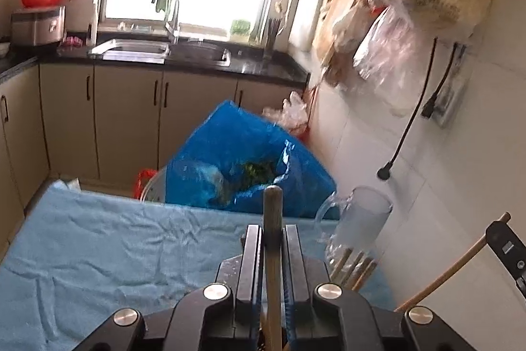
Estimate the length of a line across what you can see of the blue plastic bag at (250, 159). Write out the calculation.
Actual size ≈ 42.0 cm
Endpoints: (179, 149), (327, 170)
Apparent size = √((327 - 179)² + (170 - 149)²) = 149 px
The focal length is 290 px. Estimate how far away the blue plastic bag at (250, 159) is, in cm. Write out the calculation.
Depth = focal length · actual size / apparent size = 290 · 42.0 / 149 = 81.7 cm
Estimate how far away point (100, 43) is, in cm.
145.4
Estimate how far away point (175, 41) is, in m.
1.440
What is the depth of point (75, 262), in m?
0.380
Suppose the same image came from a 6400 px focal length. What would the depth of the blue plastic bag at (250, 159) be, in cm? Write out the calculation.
Depth = focal length · actual size / apparent size = 6400 · 42.0 / 149 = 1804.0 cm
